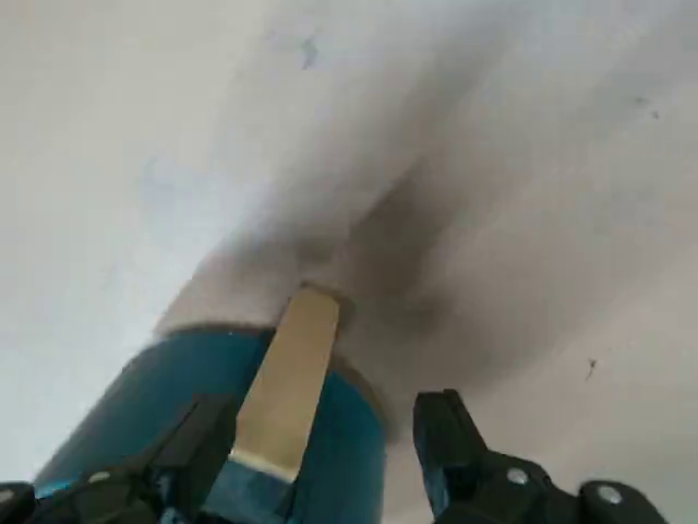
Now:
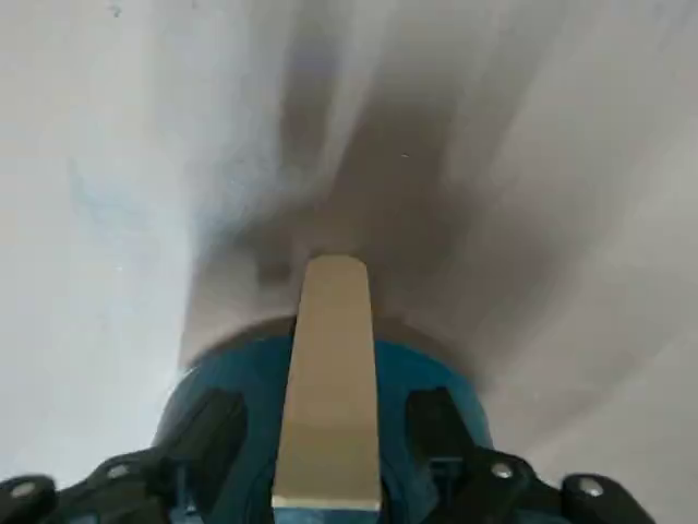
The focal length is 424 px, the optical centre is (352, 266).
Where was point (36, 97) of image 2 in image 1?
[152, 99]
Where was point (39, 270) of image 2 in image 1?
[79, 215]
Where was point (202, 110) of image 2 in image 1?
[268, 154]
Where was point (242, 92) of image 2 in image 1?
[303, 154]
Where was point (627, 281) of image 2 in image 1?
[529, 392]
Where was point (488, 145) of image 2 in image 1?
[459, 256]
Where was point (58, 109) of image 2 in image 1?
[163, 112]
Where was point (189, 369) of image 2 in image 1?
[158, 339]
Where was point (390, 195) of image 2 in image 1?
[378, 264]
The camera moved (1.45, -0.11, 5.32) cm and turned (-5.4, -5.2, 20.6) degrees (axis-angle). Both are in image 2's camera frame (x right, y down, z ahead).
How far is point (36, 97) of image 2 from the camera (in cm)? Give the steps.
Match in image 1: (152, 99)
Lens distortion: small
With the camera's turn undone = (152, 99) rotated by (5.4, 5.2, -20.6) degrees = (139, 135)
Disparity in x = 139 - 36 = 103 px
Pixels from centre = 139 - 352 = -213 px
Depth = (focal length * move right - pixels from centre * move ahead) / disparity = (424 * 1.45 - (-213) * 5.32) / 103 = (614.8 - (-1133.16)) / 103 = 1747.96 / 103 = 17.0 cm
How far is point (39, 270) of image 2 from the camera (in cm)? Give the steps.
Match in image 1: (79, 215)
Lens distortion: small
With the camera's turn undone = (79, 215) rotated by (5.4, 5.2, -20.6) degrees = (121, 267)
Disparity in x = 121 - 39 = 82 px
Pixels from centre = 121 - 352 = -231 px
Depth = (focal length * move right - pixels from centre * move ahead) / disparity = (424 * 1.45 - (-231) * 5.32) / 82 = (614.8 - (-1228.92)) / 82 = 1843.72 / 82 = 22.5 cm
